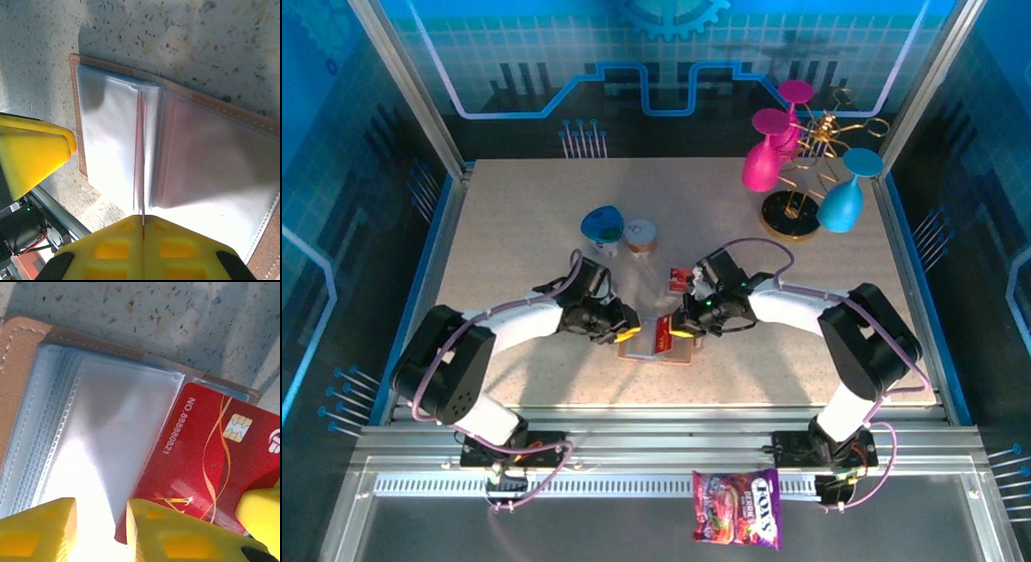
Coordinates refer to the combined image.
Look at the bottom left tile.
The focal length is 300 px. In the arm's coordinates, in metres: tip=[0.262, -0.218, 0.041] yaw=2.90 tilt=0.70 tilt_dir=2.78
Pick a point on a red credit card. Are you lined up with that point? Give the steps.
Red credit card: at (214, 458)
Where the gripper would land if lowered vertically: (68, 480)
Offset right in the picture ≈ 0.063 m
Offset up in the picture ≈ -0.011 m, ignoring height (the point only appears above the landing spot because of the viewpoint)
Picture right, in the arm's axes = (cos(yaw), sin(yaw)) = (cos(2.90), sin(2.90)) = (-0.971, 0.239)
Picture up, in the arm's axes = (-sin(yaw), cos(yaw)) = (-0.239, -0.971)
Move = offset right × picture right + offset up × picture up = 0.063 × (-0.971, 0.239) + (-0.011) × (-0.239, -0.971) = (-0.059, 0.026) m
New position = tip + move = (0.262, -0.218) + (-0.059, 0.026) = (0.203, -0.192) m
Distance to move = √((-0.059)² + 0.026²) = 0.064 m
Lined up (within 0.02 m)? 0.064 ≥ 0.02, so no
